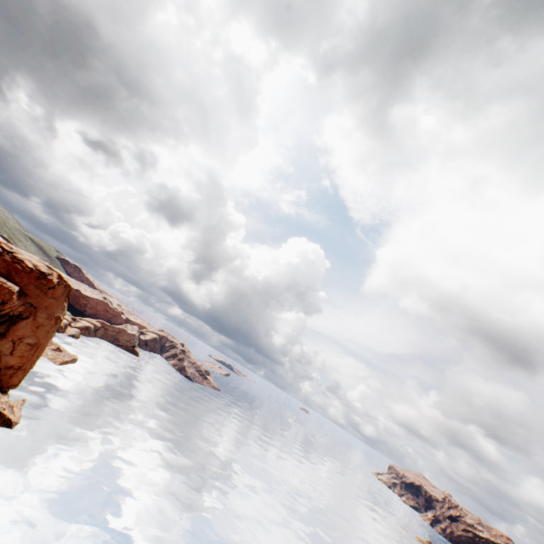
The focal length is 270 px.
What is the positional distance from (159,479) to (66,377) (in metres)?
33.1

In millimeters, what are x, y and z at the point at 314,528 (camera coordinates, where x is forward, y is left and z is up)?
(60438, -9538, -56943)

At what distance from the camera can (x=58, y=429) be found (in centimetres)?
4266

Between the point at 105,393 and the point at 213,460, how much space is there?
29870 mm

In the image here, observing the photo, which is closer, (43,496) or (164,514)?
(43,496)

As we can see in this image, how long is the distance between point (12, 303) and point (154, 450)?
118ft

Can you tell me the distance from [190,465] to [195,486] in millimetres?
6700

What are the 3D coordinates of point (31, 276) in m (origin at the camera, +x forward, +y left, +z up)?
(44.59, 39.51, -0.77)

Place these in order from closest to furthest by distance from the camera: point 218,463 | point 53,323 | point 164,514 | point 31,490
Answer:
point 31,490 < point 164,514 < point 53,323 < point 218,463

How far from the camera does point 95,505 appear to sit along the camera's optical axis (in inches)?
1313

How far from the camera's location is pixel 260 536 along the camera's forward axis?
46.3 meters

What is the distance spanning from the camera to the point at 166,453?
54406 mm

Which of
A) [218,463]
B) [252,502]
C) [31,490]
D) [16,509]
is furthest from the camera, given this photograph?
[218,463]

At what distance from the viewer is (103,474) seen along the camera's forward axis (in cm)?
3900

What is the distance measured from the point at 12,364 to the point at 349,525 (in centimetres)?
8759

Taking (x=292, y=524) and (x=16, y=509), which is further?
(x=292, y=524)

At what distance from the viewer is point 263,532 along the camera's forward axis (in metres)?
48.0

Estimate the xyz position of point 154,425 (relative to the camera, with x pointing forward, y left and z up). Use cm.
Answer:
(6325, 2738, -3568)

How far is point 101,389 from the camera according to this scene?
214 feet

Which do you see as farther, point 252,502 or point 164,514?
point 252,502

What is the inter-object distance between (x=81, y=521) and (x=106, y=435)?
65.9 ft

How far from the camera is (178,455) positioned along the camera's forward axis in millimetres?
56406

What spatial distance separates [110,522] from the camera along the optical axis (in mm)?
32281
